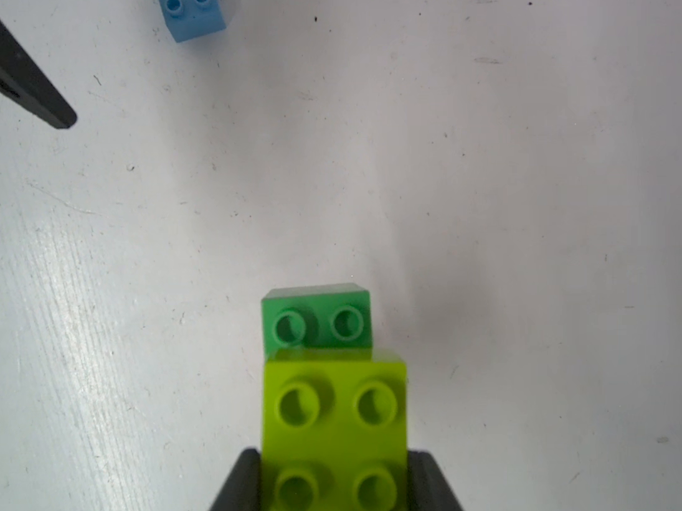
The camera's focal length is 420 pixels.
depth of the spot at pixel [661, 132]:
28.2 centimeters.
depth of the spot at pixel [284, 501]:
8.2 centimeters.
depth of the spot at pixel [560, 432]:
27.2 centimeters.
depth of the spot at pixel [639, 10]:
28.2 centimeters.
